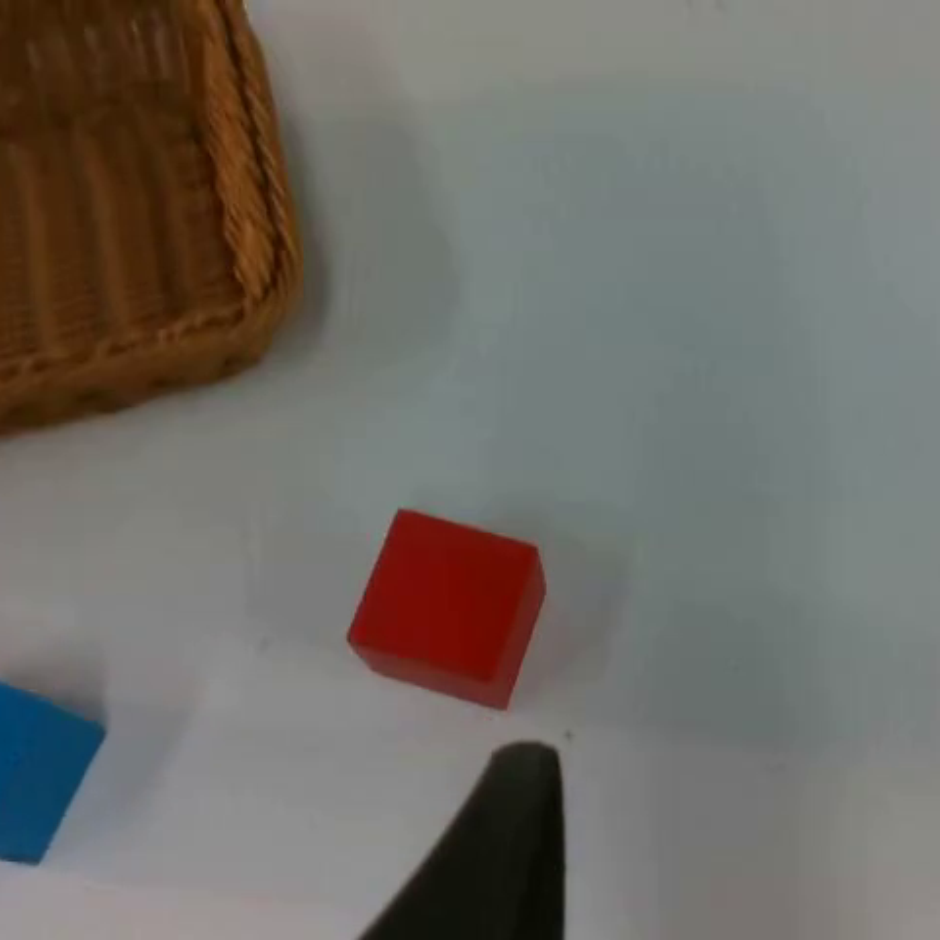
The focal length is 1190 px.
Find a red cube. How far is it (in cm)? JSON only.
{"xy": [445, 606], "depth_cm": 38.2}
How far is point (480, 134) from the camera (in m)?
0.520
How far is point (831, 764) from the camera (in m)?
0.412
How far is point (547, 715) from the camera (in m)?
0.418
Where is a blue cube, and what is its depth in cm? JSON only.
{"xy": [30, 770], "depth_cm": 37.3}
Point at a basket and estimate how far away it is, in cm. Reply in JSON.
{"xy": [128, 196], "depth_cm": 48.8}
